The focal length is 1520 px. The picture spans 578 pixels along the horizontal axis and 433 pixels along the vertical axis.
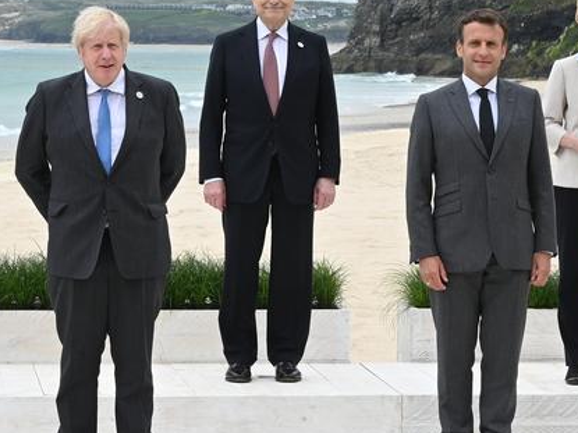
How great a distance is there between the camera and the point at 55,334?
6476 millimetres

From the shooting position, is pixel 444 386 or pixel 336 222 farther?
pixel 336 222

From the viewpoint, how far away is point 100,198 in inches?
192

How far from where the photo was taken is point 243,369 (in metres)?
6.05

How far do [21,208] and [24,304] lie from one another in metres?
8.91

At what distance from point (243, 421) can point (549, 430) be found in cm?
115

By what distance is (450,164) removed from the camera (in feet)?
16.7

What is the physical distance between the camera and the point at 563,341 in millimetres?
6368

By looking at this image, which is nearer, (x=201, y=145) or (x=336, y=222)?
(x=201, y=145)

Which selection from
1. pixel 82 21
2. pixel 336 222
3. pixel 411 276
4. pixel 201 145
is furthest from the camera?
pixel 336 222

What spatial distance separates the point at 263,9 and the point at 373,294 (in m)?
4.03

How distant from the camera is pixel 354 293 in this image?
9.64 m

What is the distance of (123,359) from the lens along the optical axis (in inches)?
198

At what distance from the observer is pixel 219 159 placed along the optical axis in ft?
19.8

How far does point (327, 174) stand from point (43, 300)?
1389 millimetres

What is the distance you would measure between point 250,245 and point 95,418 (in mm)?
1240

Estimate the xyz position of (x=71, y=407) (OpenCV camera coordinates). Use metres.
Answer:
(-0.72, 0.63, 5.03)

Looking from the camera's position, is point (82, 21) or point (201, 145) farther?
point (201, 145)

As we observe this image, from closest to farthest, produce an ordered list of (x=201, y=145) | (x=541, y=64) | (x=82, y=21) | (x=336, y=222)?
1. (x=82, y=21)
2. (x=201, y=145)
3. (x=336, y=222)
4. (x=541, y=64)

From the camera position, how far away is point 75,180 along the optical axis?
4.89 metres

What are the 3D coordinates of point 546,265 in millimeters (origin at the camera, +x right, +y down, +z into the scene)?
(830, 156, 5107)

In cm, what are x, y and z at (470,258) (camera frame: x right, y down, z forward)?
(58, 13, 506)

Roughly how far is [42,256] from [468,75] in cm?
260
